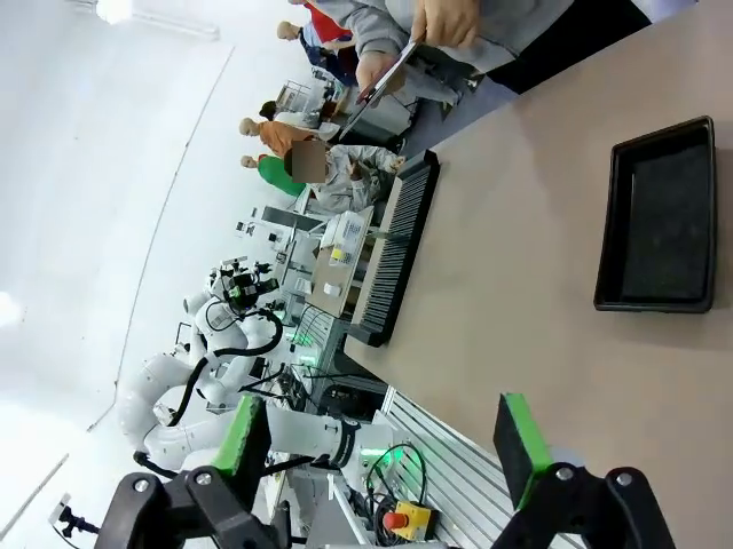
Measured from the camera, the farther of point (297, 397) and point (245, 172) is point (245, 172).
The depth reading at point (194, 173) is 4.7 m.
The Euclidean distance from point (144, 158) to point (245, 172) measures 1.3 m.
